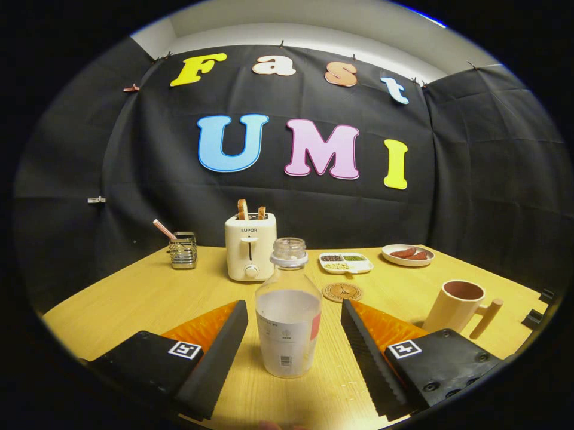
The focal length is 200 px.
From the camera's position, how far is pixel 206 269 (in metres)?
0.505

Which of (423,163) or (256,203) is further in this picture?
(423,163)

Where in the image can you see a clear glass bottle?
(289, 310)

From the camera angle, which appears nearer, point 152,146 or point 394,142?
point 152,146

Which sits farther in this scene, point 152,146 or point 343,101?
point 343,101

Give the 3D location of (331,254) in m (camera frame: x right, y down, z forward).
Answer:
(0.144, 0.145, 0.612)

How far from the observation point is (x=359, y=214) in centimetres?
86.9

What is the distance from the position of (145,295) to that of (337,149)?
3.038 ft

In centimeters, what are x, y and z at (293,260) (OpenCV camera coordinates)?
(0.5, 4.1, 15.1)

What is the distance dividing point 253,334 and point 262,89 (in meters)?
1.031

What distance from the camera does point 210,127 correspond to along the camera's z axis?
0.723 meters

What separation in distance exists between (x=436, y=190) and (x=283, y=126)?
1.014m

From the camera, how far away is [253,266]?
423mm

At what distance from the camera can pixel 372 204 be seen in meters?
0.879

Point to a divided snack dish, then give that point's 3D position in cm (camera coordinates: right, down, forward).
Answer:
[345, 261], at (17.1, 15.7, 53.9)

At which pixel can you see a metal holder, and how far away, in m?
[183,250], 0.485 m

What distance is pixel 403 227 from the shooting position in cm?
93.3

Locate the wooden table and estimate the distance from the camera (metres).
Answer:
[150,299], 0.305 metres

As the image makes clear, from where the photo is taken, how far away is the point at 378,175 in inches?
34.46

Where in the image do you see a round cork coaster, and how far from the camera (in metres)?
(342, 292), 0.377 metres

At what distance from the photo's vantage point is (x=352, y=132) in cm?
83.4

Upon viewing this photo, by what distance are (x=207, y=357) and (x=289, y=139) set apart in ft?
2.799

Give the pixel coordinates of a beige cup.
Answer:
[460,306]
